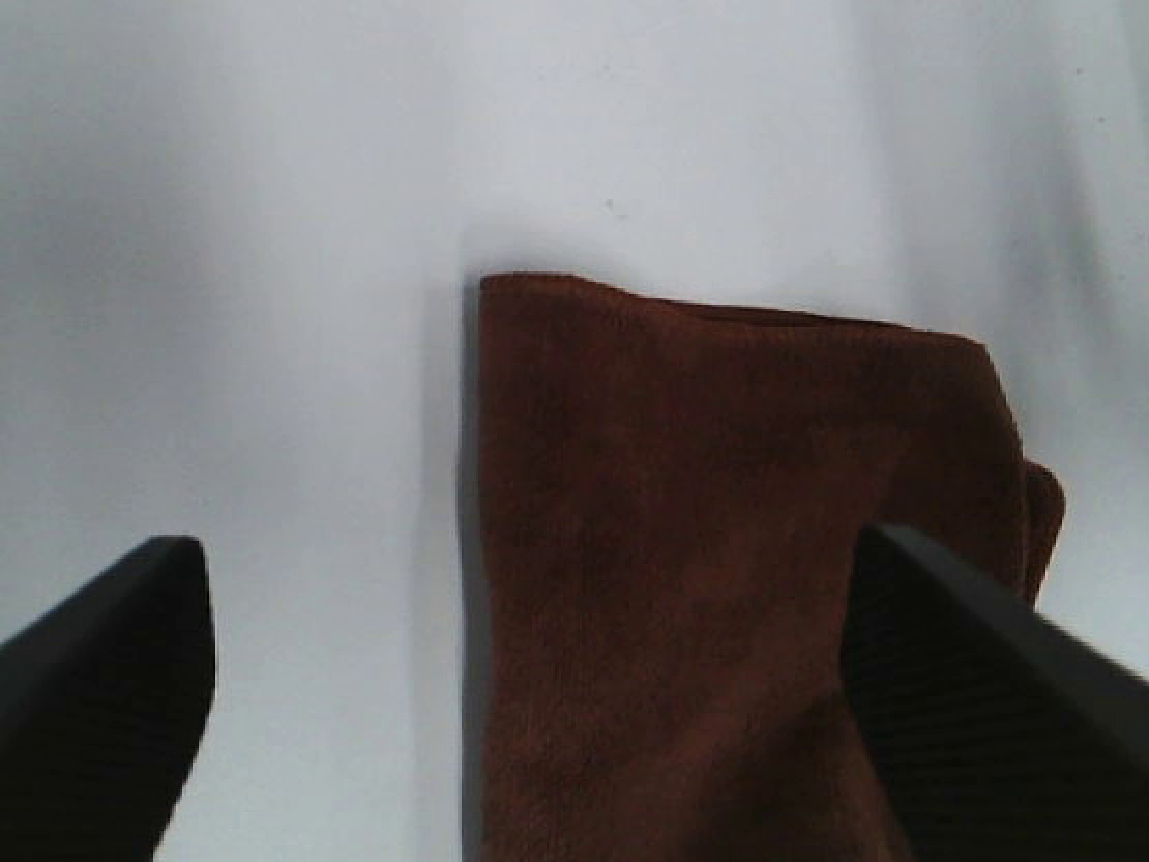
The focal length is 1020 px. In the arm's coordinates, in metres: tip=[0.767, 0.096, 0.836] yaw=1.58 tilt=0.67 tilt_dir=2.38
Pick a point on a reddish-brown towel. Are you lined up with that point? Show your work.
Reddish-brown towel: pixel (688, 463)
Where the gripper would land if lowered vertically: (262, 526)
Gap right in the picture: about 0.110 m
Gap up in the picture: about 0.013 m
Picture right, in the arm's axes = (cos(yaw), sin(yaw)) = (cos(1.58), sin(1.58)) = (-0.009, 1.000)
Picture up, in the arm's axes = (-sin(yaw), cos(yaw)) = (-1.000, -0.009)
Move = gap right * picture right + gap up * picture up = 0.110 * (-0.009, 1.000) + 0.013 * (-1.000, -0.009) = (-0.014, 0.110) m
Target = tip + move = (0.767, 0.096) + (-0.014, 0.110) = (0.753, 0.206) m
Distance to move = sqrt((-0.014)^2 + 0.110^2) = 0.111 m
Lined up (within 0.02 m)? 0.111 >= 0.02, so no
